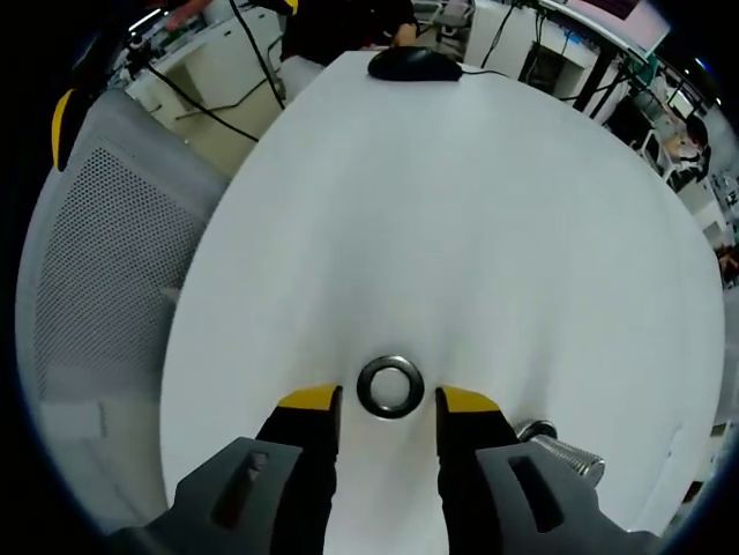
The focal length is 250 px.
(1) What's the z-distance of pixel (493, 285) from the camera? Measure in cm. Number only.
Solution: 13.6
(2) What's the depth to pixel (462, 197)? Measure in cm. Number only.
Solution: 15.4
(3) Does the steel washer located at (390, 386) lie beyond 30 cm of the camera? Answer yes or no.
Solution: No.
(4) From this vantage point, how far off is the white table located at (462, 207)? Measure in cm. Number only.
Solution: 15.1
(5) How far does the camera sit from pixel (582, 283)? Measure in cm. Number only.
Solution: 13.4
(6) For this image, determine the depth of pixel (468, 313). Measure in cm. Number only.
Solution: 13.2
